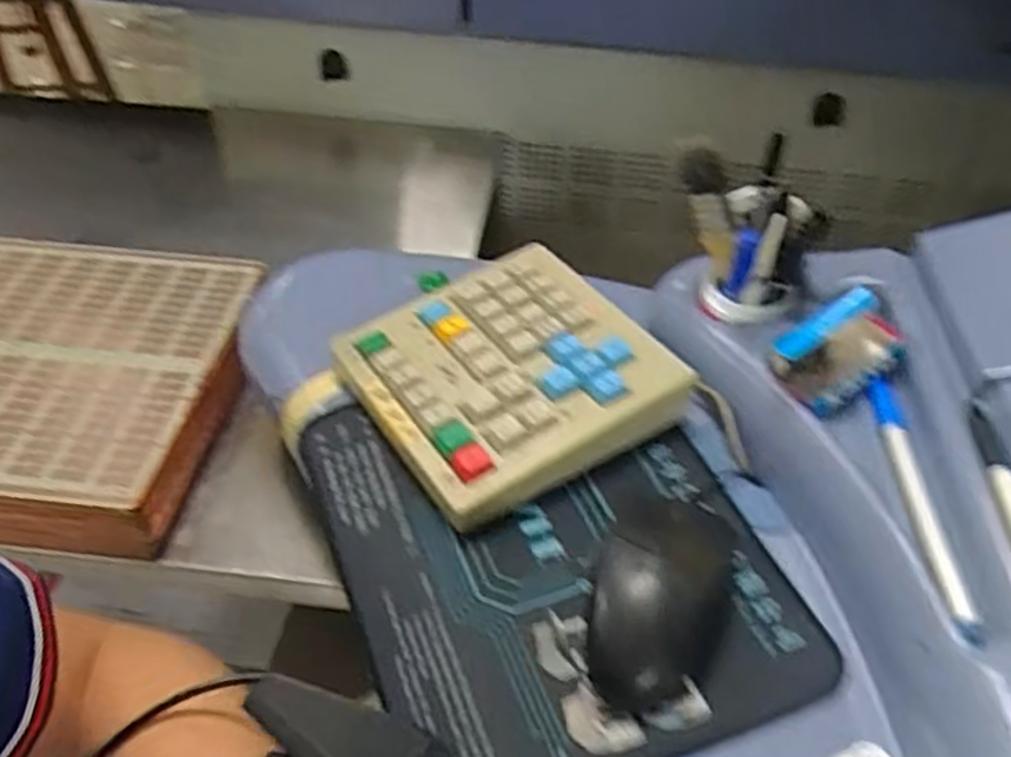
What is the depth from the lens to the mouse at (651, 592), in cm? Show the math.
Edges: (666, 497), (637, 715)
Real size parallel to the image plane ≈ 10.3 cm
Apparent size = √((666 - 637)² + (715 - 497)²) = 220 px
Focal length ≈ 850 px
Distance from the camera = focal length × real size / apparent size = 850 × 10.3 / 220 = 39.8 cm
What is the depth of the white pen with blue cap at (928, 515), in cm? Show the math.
Edges: (872, 379), (974, 644)
Real size parallel to the image plane ≈ 13.3 cm
Apparent size = √((974 - 872)² + (644 - 379)²) = 284 px
Distance from the camera = focal length × real size / apparent size = 850 × 13.3 / 284 = 39.8 cm
